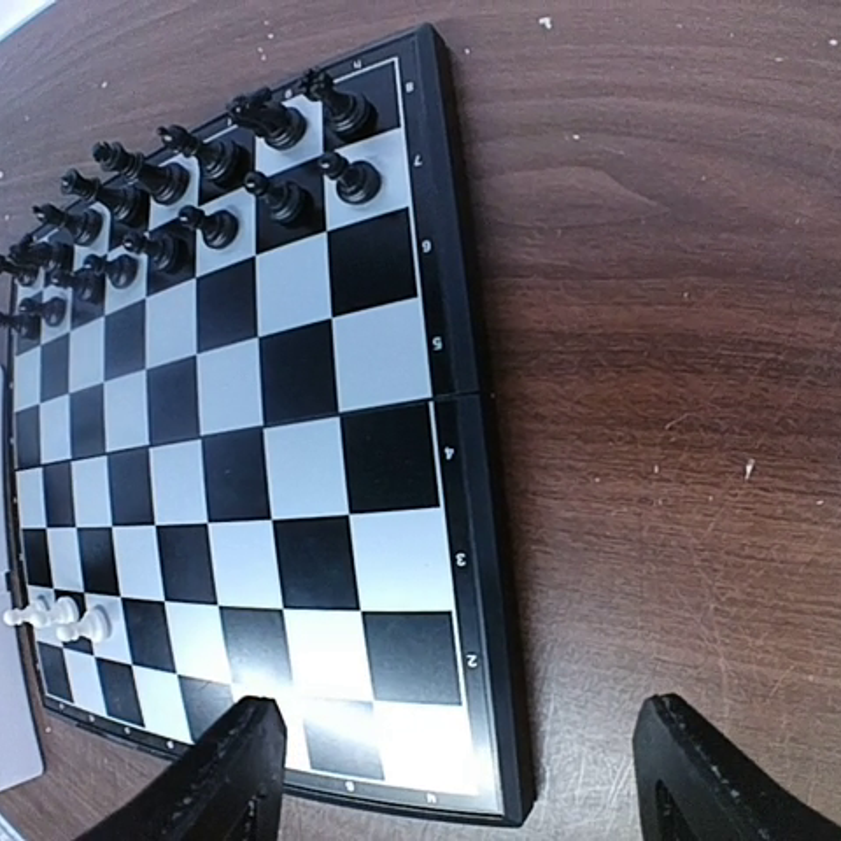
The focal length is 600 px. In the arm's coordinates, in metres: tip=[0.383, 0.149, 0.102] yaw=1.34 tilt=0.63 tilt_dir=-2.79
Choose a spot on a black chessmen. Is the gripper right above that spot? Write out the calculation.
Black chessmen: pixel (167, 183)
Where the gripper would land: (568, 619)
Gap right in the picture: about -0.152 m
Gap up in the picture: about 0.168 m
Picture right, in the arm's axes = (cos(yaw), sin(yaw)) = (cos(1.34), sin(1.34)) = (0.229, 0.973)
Picture up, in the arm's axes = (-sin(yaw), cos(yaw)) = (-0.973, 0.229)
Move = gap right * picture right + gap up * picture up = -0.152 * (0.229, 0.973) + 0.168 * (-0.973, 0.229) = (-0.198, -0.109) m
Target = tip + move = (0.383, 0.149) + (-0.198, -0.109) = (0.185, 0.040) m
Length of the move = sqrt((-0.198)^2 + (-0.109)^2) = 0.226 m
Lined up (within 0.02 m)? 0.226 >= 0.02, so no
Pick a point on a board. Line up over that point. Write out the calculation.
Board: pixel (253, 445)
Where the gripper would land: (568, 619)
Gap right in the picture: about -0.106 m
Gap up in the picture: about 0.056 m
Picture right, in the arm's axes = (cos(yaw), sin(yaw)) = (cos(1.34), sin(1.34)) = (0.229, 0.973)
Picture up, in the arm's axes = (-sin(yaw), cos(yaw)) = (-0.973, 0.229)
Move = gap right * picture right + gap up * picture up = -0.106 * (0.229, 0.973) + 0.056 * (-0.973, 0.229) = (-0.079, -0.090) m
Target = tip + move = (0.383, 0.149) + (-0.079, -0.090) = (0.304, 0.059) m
Length of the move = sqrt((-0.079)^2 + (-0.090)^2) = 0.120 m
Lined up already (within 0.02 m)? 0.120 >= 0.02, so no
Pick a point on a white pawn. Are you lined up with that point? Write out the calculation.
White pawn: pixel (93, 626)
Where the gripper would land: (568, 619)
Gap right in the picture: about -0.206 m
Gap up in the picture: about -0.025 m
Picture right, in the arm's axes = (cos(yaw), sin(yaw)) = (cos(1.34), sin(1.34)) = (0.229, 0.973)
Picture up, in the arm's axes = (-sin(yaw), cos(yaw)) = (-0.973, 0.229)
Move = gap right * picture right + gap up * picture up = -0.206 * (0.229, 0.973) + (-0.025) * (-0.973, 0.229) = (-0.023, -0.206) m
Target = tip + move = (0.383, 0.149) + (-0.023, -0.206) = (0.360, -0.057) m
Length of the move = sqrt((-0.023)^2 + (-0.206)^2) = 0.207 m
Lined up (within 0.02 m)? 0.207 >= 0.02, so no
